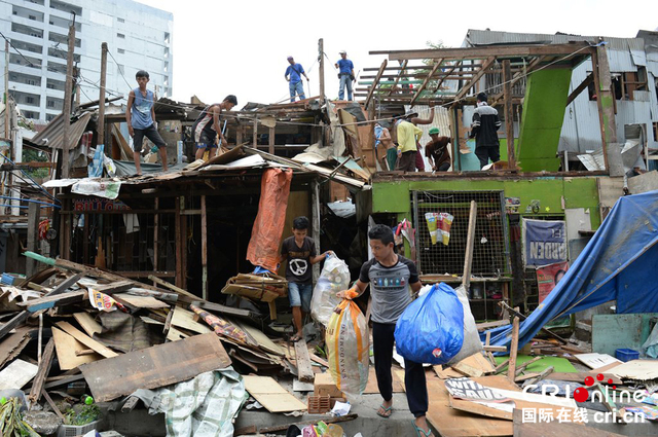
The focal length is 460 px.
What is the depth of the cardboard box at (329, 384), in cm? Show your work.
Endpoints: (314, 395), (344, 395)
Actual size ≈ 33.6 cm
Size in pixels = 344 − 314 = 30 px
Distance from the camera = focal length × actual size ÷ size in pixels = 460 × 33.6 ÷ 30 = 515.2 cm
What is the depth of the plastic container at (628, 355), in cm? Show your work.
Endpoints: (614, 355), (639, 355)
Actual size ≈ 37.6 cm
Size in pixels = 639 − 614 = 25 px
Distance from the camera = focal length × actual size ÷ size in pixels = 460 × 37.6 ÷ 25 = 691.8 cm
